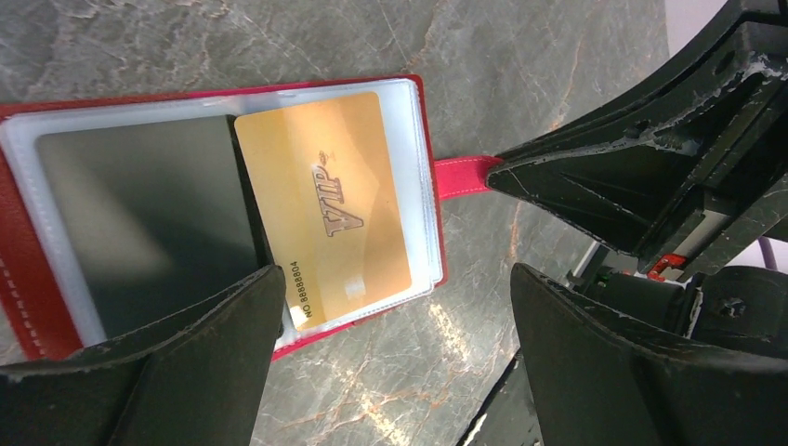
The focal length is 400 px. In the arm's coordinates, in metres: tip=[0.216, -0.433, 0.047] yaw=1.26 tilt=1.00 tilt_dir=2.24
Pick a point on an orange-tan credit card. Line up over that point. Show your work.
Orange-tan credit card: at (313, 144)
Spot straight below the gripper: (362, 266)
Offset right in the image ~ -0.020 m
Offset up in the image ~ 0.048 m
Image right, in the arm's axes = (cos(yaw), sin(yaw)) = (cos(1.26), sin(1.26)) = (0.306, 0.952)
Image up, in the arm's axes = (-sin(yaw), cos(yaw)) = (-0.952, 0.306)
Move = offset right * image right + offset up * image up = -0.020 * (0.306, 0.952) + 0.048 * (-0.952, 0.306) = (-0.052, -0.004) m
New position = tip + move = (0.216, -0.433) + (-0.052, -0.004) = (0.164, -0.437) m
Length of the move = sqrt((-0.052)**2 + (-0.004)**2) = 0.052 m
Lined up before the move (within 0.02 m)? 0.052 >= 0.02, so no
